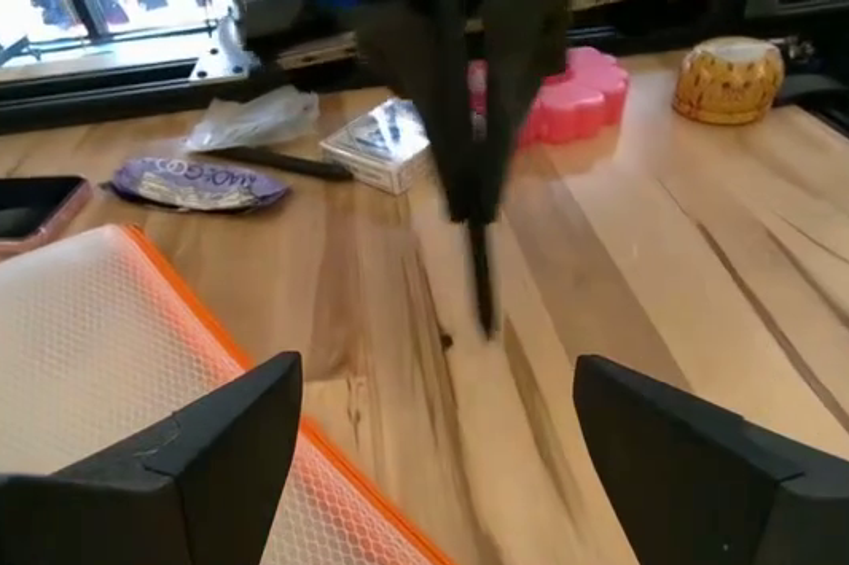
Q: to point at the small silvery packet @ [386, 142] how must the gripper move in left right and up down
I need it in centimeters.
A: Left: 1.5 cm, then up: 3.2 cm
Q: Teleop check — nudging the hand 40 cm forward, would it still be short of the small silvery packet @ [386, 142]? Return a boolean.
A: False
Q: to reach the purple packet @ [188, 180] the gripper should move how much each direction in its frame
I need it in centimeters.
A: Left: 14.6 cm, then up: 0.8 cm, then forward: 24.9 cm
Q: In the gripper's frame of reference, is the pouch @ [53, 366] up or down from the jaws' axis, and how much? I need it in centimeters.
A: Down: 5.8 cm
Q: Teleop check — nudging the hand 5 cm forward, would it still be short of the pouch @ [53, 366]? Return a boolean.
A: True
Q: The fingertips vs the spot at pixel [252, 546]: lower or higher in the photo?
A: Higher
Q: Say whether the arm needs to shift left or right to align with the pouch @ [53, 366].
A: Left
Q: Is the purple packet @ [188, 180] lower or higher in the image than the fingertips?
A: Higher
